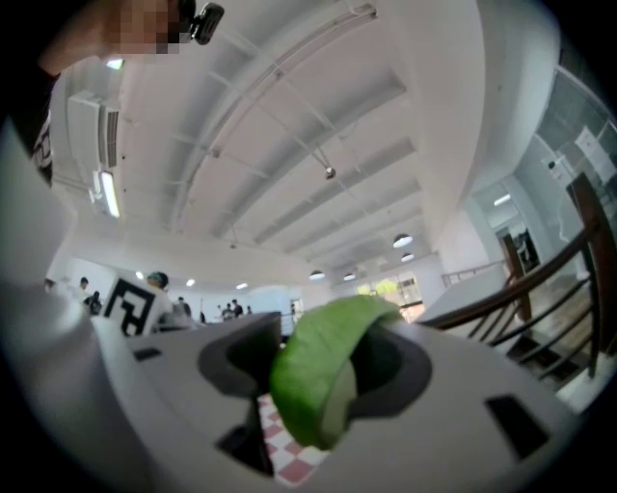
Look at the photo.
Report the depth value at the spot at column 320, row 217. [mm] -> ~4752 millimeters
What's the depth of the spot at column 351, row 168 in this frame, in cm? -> ~319.3 centimeters
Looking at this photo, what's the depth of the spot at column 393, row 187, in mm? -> ~3848 millimeters
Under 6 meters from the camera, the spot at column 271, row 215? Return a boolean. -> True
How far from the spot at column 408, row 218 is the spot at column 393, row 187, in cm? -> ~193.2 centimeters
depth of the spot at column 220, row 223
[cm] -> ~399.8 centimeters
